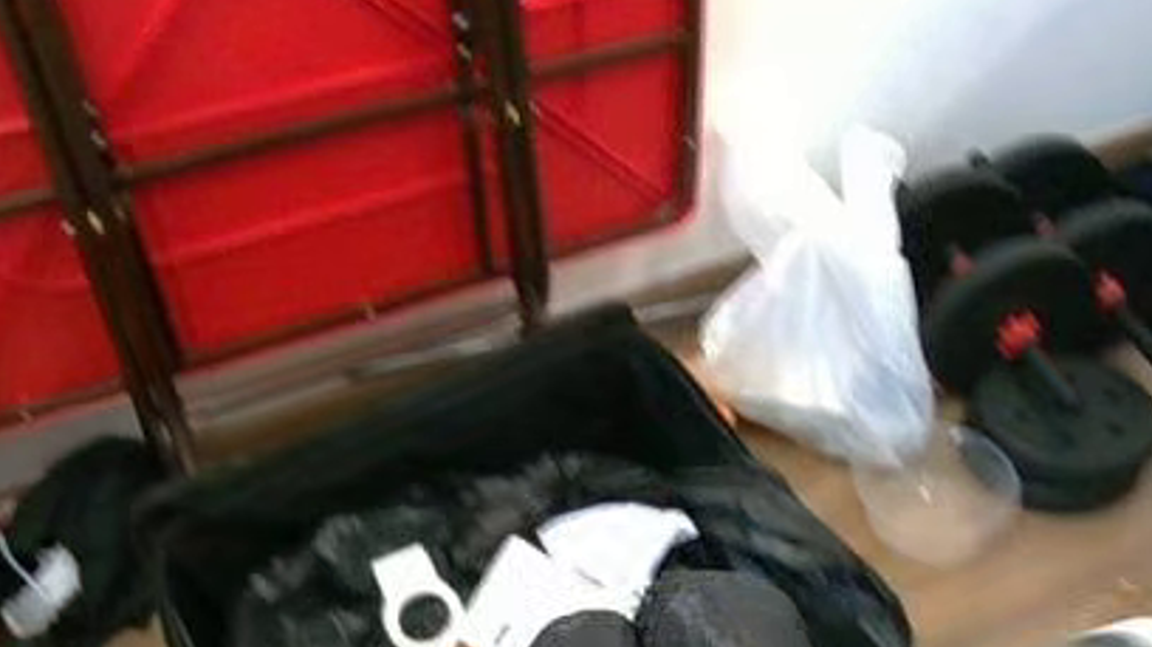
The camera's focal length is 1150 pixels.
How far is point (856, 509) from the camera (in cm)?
128.2
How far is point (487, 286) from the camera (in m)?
1.29
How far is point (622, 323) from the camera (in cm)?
103.2
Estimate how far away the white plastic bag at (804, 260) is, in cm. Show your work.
Physical span ≈ 34.4 cm
Endpoints: (792, 149), (826, 450)
Apparent span = √((826 − 792)² + (450 − 149)²) = 303 px
Distance from the camera = focal length × physical span / apparent span = 1150 × 34.4 / 303 = 130.6 cm
